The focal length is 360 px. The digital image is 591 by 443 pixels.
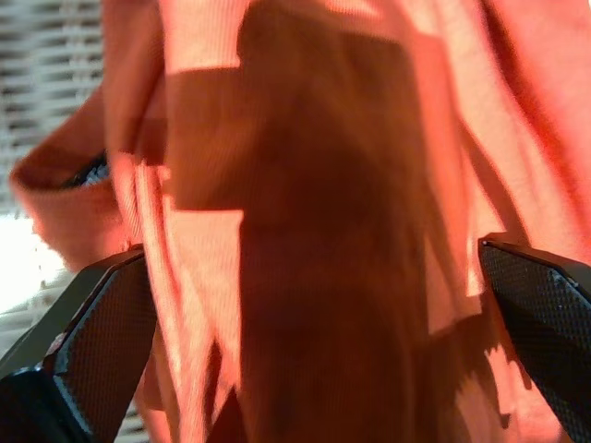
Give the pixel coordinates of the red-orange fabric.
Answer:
(323, 212)

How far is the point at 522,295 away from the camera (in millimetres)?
87
